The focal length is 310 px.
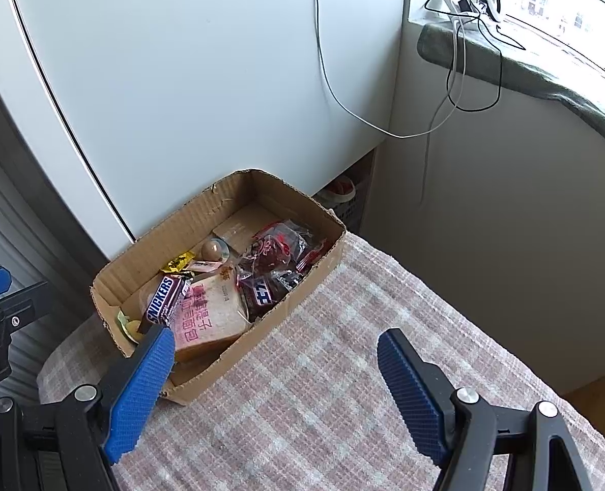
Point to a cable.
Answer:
(323, 69)

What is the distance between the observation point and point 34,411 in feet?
0.178

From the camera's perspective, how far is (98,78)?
0.207 m

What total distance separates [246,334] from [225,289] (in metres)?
0.060

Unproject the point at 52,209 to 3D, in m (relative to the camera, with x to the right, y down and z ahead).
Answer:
(-0.353, -0.054, 0.341)

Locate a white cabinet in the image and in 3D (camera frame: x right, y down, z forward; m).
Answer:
(196,69), at (-0.109, -0.189, 0.284)

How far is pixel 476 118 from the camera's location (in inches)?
20.90

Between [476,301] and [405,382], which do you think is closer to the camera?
[405,382]

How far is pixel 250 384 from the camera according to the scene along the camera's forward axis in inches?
11.76

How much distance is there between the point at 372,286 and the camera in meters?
0.366

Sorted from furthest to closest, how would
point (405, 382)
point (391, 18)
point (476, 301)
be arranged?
1. point (476, 301)
2. point (391, 18)
3. point (405, 382)

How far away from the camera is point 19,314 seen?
10.6 centimetres

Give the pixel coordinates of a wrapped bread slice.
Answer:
(211, 321)

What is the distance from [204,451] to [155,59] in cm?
39.0

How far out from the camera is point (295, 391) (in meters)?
0.295

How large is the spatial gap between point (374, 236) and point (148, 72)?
87.2 cm

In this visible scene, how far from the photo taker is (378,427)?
10.67 inches

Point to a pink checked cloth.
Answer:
(323, 425)

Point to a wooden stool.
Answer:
[603,395]

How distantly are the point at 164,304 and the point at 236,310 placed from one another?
2.91 inches

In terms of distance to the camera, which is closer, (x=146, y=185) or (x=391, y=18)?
(x=146, y=185)

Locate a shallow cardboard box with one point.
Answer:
(325, 273)

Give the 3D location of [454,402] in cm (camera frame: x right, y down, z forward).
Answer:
(4.4, 4.4, 7.3)
